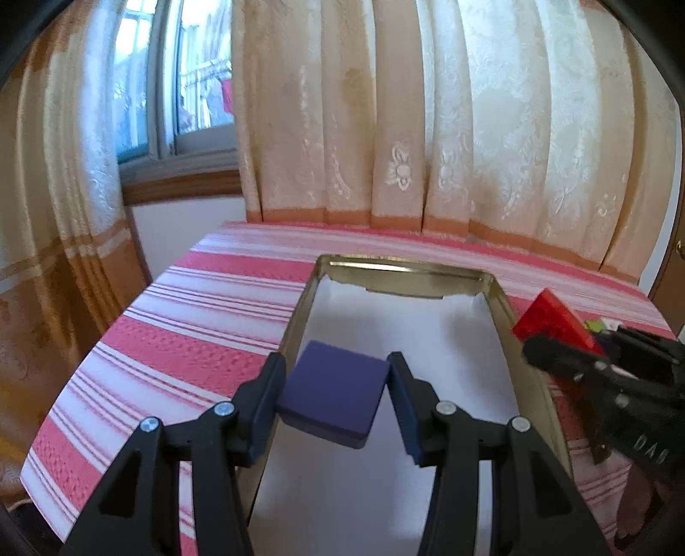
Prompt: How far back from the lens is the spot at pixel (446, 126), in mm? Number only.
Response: 316

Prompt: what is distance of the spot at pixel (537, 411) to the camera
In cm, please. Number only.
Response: 13.8

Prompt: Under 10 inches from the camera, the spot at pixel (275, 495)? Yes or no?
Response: yes

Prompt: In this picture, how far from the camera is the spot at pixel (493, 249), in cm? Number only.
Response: 43.6

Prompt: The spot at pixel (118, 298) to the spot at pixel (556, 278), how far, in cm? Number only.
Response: 106.3

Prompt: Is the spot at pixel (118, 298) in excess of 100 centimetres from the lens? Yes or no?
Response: no

